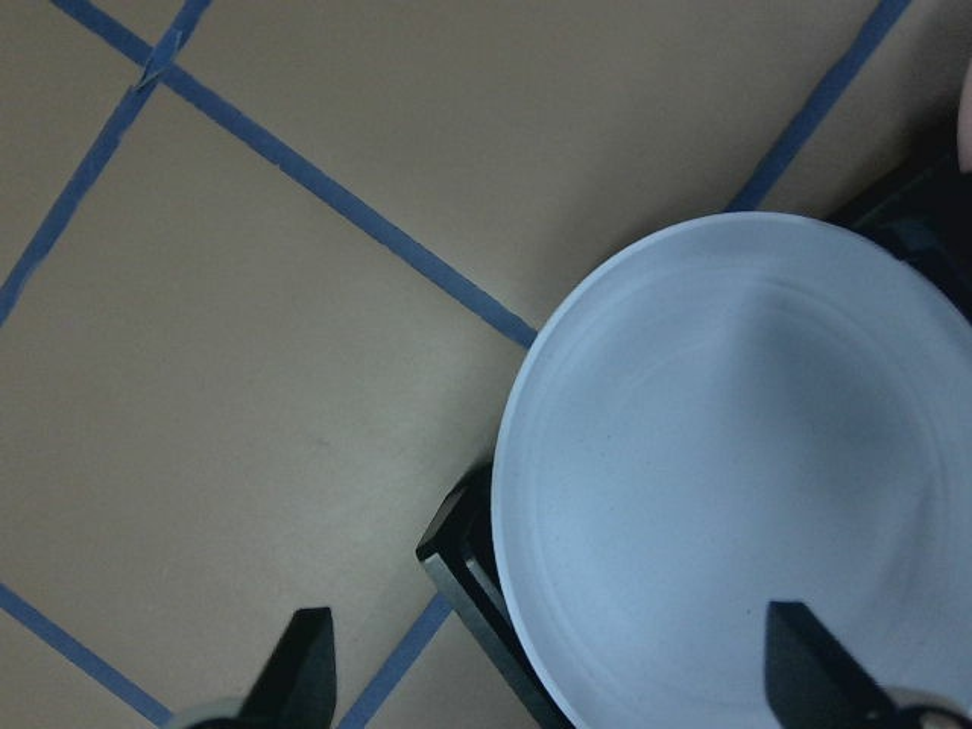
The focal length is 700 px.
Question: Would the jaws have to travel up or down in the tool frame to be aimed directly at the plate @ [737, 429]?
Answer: Up.

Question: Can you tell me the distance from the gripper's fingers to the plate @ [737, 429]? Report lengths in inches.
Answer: 5.8 inches.

